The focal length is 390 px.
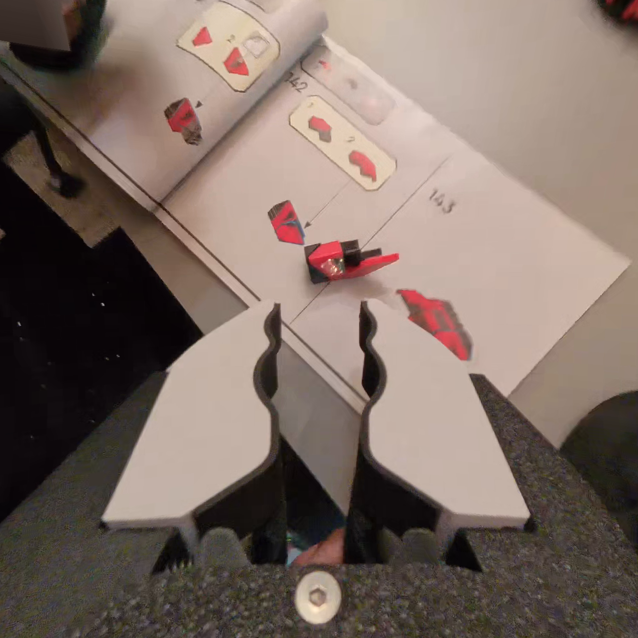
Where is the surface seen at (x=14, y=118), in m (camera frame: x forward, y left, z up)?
(0.232, 0.176, 0.116)

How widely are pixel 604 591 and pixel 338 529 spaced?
0.129 metres

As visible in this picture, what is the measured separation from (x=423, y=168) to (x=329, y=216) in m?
0.050

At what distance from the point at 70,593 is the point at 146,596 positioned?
1.3cm

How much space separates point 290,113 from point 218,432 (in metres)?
0.174

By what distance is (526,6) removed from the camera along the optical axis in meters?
0.192

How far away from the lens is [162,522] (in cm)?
6.2

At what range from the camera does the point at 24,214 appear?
0.222 meters

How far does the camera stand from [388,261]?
0.542 ft

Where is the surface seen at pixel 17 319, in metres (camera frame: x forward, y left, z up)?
(0.208, 0.159, 0.000)

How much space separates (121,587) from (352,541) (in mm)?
124

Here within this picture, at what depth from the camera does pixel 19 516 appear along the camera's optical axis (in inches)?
2.46

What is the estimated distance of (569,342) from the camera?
0.162 m

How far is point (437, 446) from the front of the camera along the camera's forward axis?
0.074m

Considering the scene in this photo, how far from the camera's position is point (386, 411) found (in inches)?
3.23

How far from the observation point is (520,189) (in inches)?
6.94

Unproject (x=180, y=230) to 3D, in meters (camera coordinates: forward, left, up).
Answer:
(0.195, 0.068, 0.044)
